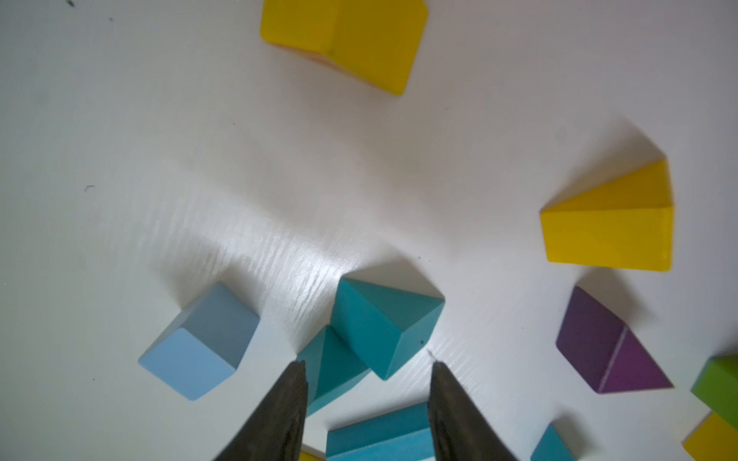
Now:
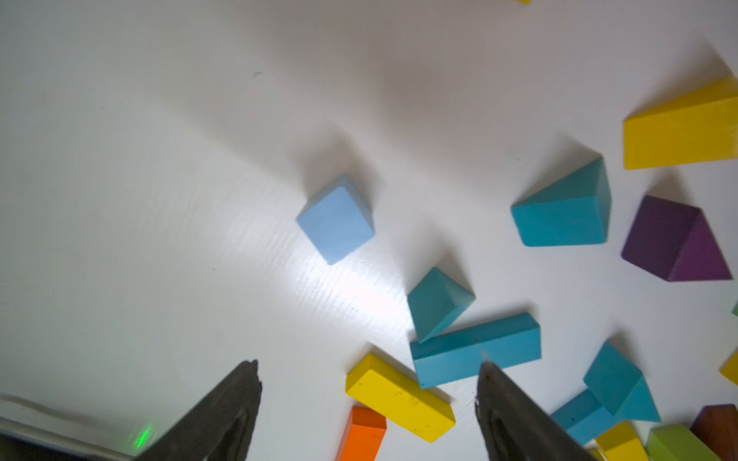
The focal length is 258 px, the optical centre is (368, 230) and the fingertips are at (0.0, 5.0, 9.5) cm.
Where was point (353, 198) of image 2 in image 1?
[197, 338]
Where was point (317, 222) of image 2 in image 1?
[165, 361]
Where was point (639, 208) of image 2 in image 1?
[570, 298]
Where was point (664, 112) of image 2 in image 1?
[580, 211]
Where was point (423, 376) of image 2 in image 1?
out of view
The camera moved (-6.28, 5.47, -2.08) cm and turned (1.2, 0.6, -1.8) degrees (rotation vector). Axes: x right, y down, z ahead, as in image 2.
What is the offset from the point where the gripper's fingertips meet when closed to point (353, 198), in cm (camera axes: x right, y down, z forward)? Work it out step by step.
Match in image 1: (197, 338)
Lens distortion: small
Corrected for the turn = (197, 338) rotated by (-1.2, -0.6, 1.8) degrees = (188, 340)
Disparity in x = 188 - 353 = -165 px
Pixels from centre = 188 - 368 = -180 px
Depth = (focal length × move right - pixels from centre × move ahead) / disparity = (258 × (-6.28) - (-180) × (-2.08)) / (-165) = (-1620.24 - 374.4) / (-165) = -1994.64 / (-165) = 12.1 cm
Right of the camera = (x - centre x) × depth / focal length = (353 - 368) × 12.1 / 258 = -0.7 cm
Down from the camera = (y - centre y) × depth / focal length = (198 - 230) × 12.1 / 258 = -1.5 cm
Offset = (right, down, depth) - fingertips = (-0.7, -1.5, 12.1) - (0.0, 5.0, 9.5) = (-0.7, -6.5, 2.6) cm
Between the fingers? no
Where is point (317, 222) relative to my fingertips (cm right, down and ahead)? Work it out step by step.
Match in image 1: (165, 361)
Lens distortion: small
Corrected for the turn = (165, 361) rotated by (-1.2, -0.6, 1.8) degrees = (154, 362)
Disparity in x = 154 - 317 = -163 px
Pixels from centre = 154 - 368 = -214 px
Depth = (focal length × move right - pixels from centre × move ahead) / disparity = (258 × (-6.28) - (-214) × (-2.08)) / (-163) = (-1620.24 - 445.12) / (-163) = -2065.36 / (-163) = 12.7 cm
Right of the camera = (x - centre x) × depth / focal length = (317 - 368) × 12.7 / 258 = -2.5 cm
Down from the camera = (y - centre y) × depth / focal length = (222 - 230) × 12.7 / 258 = -0.4 cm
Offset = (right, down, depth) - fingertips = (-2.5, -0.4, 12.7) - (0.0, 5.0, 9.5) = (-2.5, -5.4, 3.2) cm
Between the fingers? no
